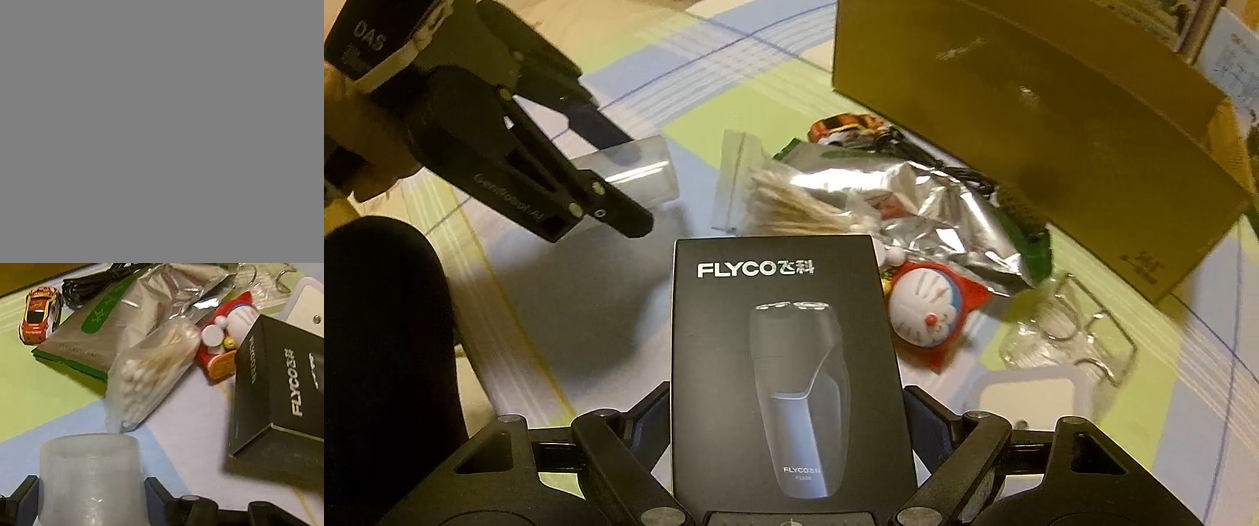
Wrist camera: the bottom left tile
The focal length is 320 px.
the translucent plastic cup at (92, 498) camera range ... 5 inches.
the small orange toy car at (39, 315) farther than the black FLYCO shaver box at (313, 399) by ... 3 inches.
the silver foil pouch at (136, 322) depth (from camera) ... 9 inches.
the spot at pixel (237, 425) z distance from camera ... 7 inches.
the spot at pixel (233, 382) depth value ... 10 inches.
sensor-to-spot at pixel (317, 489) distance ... 9 inches.
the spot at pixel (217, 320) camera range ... 9 inches.
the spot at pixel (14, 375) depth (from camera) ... 9 inches.
